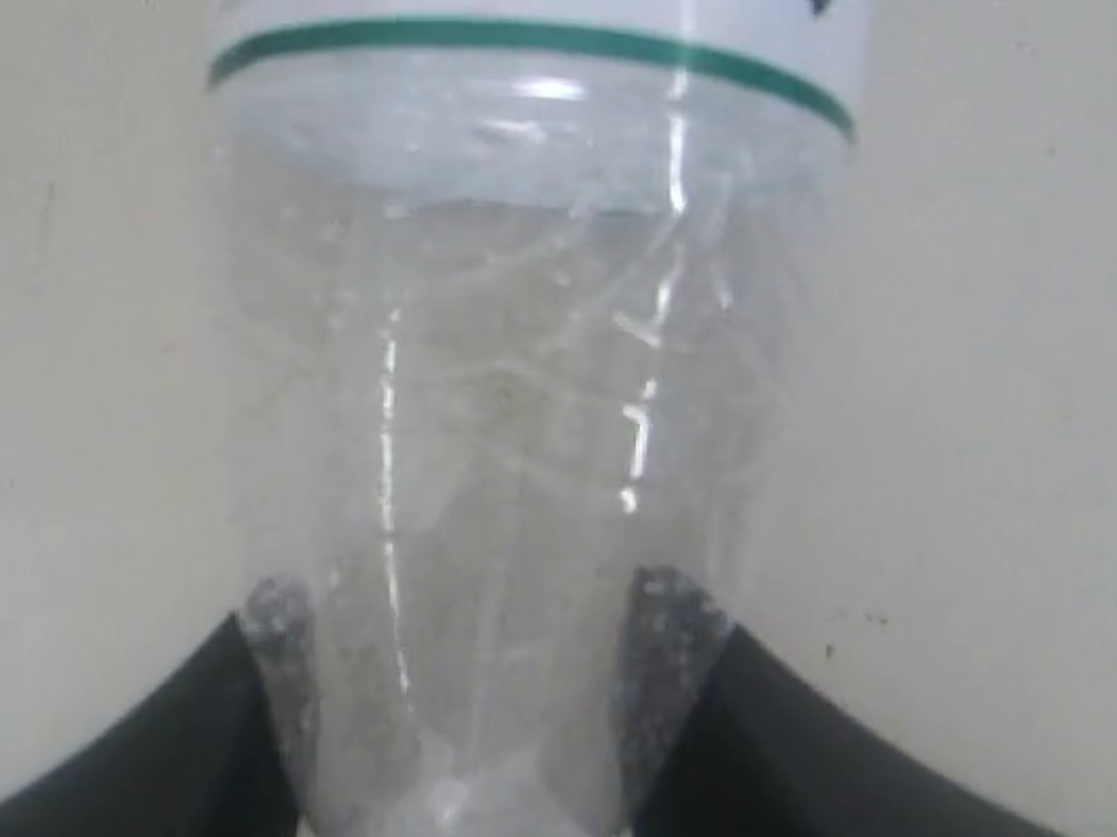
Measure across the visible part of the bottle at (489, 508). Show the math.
True size ~ 7.0 cm
Opposite edges: (238, 508), (764, 508)
Size in pixels = 764 - 238 = 526 px
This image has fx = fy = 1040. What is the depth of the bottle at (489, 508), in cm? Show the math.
Distance from the camera = focal length * true size / size in pixels = 1040 * 7.0 / 526 = 13.8 cm
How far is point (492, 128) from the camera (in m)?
0.140
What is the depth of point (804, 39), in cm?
13.3
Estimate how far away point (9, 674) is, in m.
0.149
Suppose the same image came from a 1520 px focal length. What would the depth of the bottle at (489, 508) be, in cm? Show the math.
Distance from the camera = focal length * true size / size in pixels = 1520 * 7.0 / 526 = 20.2 cm
